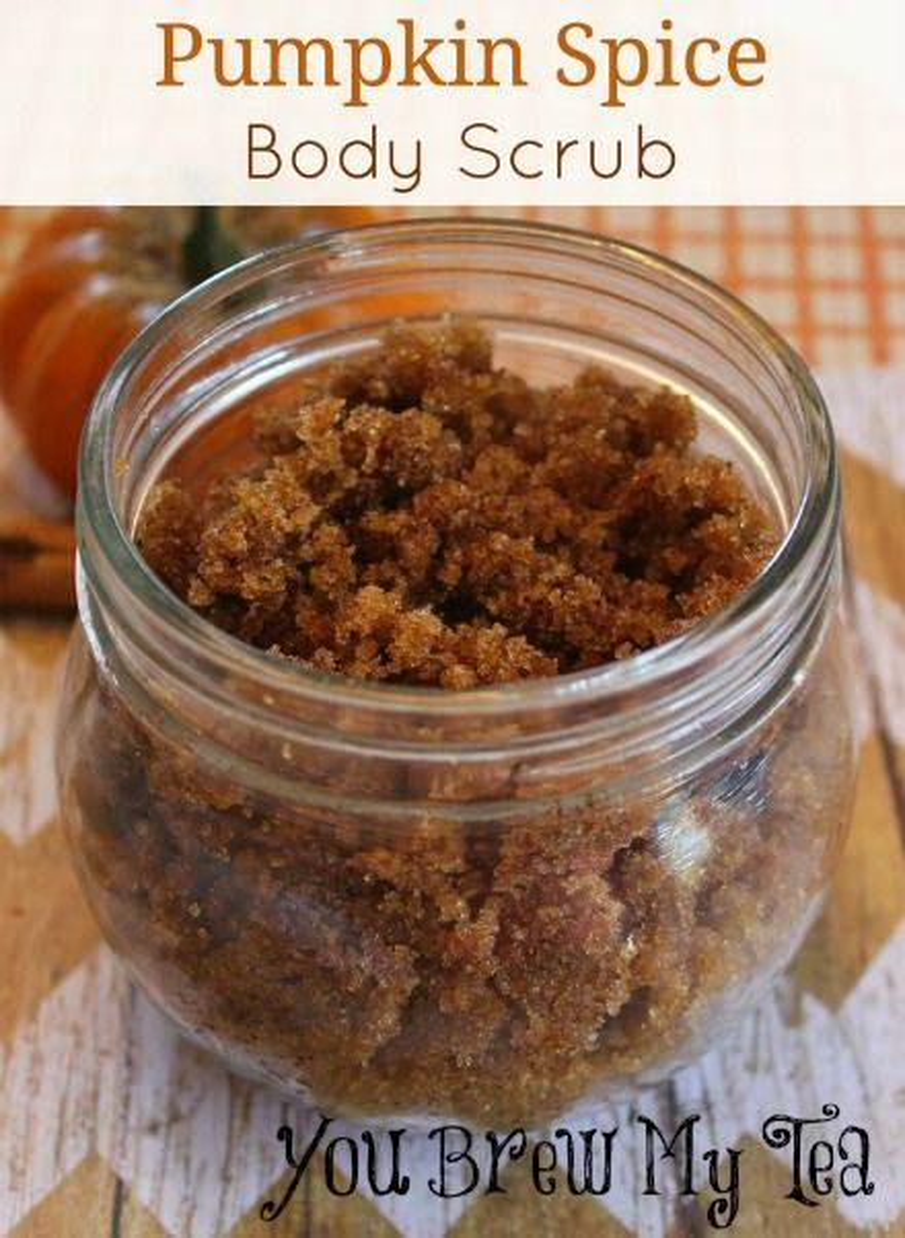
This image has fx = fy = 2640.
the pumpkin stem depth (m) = 0.433
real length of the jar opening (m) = 0.090
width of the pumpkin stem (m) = 0.010
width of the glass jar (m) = 0.098
